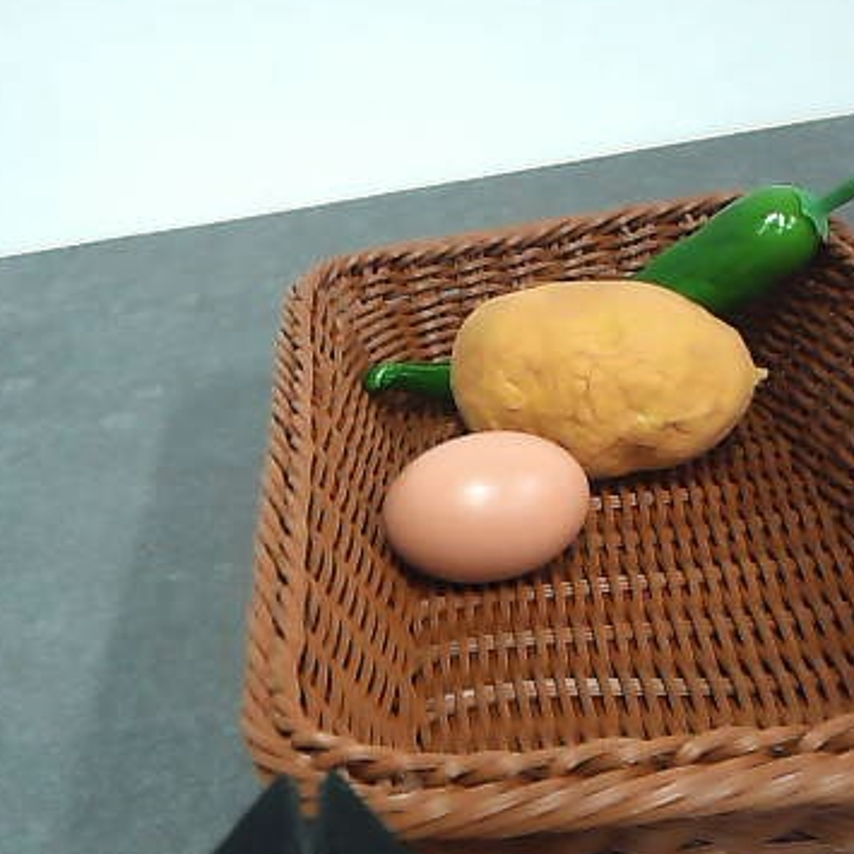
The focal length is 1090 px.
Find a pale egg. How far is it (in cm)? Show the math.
Pixel: (484, 503)
Edge pixels: (383, 519), (591, 496)
Size in pixels = √((591 − 383)² + (519 − 496)²) = 209 px
True size ≈ 6.0 cm
Depth = focal length × true size / size in pixels = 1090 × 6.0 / 209 = 31.3 cm
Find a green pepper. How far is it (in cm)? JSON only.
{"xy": [749, 241], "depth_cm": 36.4}
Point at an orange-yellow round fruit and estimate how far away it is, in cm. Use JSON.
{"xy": [605, 376], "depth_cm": 32.4}
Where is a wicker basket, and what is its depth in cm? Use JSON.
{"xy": [605, 773], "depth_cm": 19.3}
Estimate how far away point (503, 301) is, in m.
0.354
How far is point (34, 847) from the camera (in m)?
0.281
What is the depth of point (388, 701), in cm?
26.9
